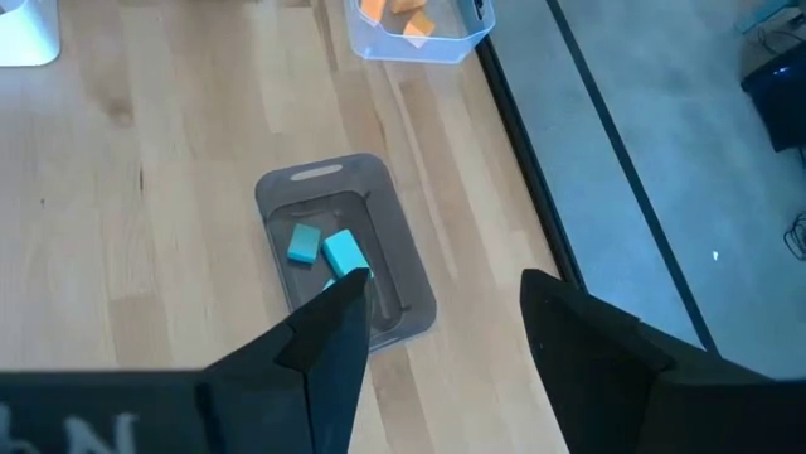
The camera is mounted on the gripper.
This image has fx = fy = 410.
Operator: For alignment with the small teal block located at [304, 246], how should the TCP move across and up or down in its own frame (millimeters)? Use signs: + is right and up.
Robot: [-120, -124]
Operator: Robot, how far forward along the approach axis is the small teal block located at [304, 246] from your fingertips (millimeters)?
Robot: 314
